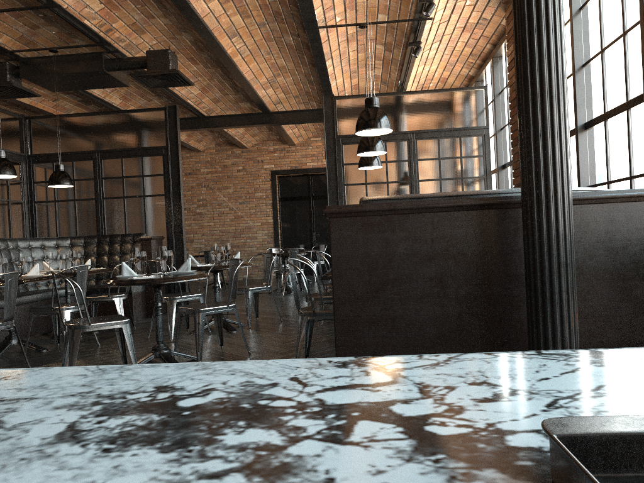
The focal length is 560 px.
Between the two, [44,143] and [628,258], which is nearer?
[628,258]

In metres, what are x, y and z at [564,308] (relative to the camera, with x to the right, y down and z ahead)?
(0.99, 0.27, 2.28)

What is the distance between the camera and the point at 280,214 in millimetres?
15174

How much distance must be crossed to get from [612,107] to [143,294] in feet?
20.1

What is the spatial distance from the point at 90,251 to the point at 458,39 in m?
6.04

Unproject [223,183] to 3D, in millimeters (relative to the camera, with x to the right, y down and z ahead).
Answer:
(-2634, -1540, 14925)

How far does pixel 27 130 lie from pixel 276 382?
30.8ft

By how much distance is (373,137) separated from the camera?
5.24m

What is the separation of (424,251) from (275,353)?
2.66 metres

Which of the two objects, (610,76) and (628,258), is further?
(610,76)

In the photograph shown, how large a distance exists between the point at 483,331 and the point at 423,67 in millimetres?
7102

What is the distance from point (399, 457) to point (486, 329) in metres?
2.51

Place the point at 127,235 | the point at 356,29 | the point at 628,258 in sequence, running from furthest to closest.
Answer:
the point at 127,235
the point at 356,29
the point at 628,258

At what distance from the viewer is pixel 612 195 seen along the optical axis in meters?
2.55

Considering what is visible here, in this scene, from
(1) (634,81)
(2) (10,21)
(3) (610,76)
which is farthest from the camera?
(2) (10,21)

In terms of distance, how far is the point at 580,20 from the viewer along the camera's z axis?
4.94m

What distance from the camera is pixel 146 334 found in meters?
6.36

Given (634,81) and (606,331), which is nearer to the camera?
(606,331)

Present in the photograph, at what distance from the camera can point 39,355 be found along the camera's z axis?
5408 mm

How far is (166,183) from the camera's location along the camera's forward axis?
831 centimetres

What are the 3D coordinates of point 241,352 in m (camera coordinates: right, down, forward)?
(-0.73, 1.01, 5.07)

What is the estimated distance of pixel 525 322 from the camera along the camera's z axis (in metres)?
2.61

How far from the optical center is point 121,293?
22.0ft
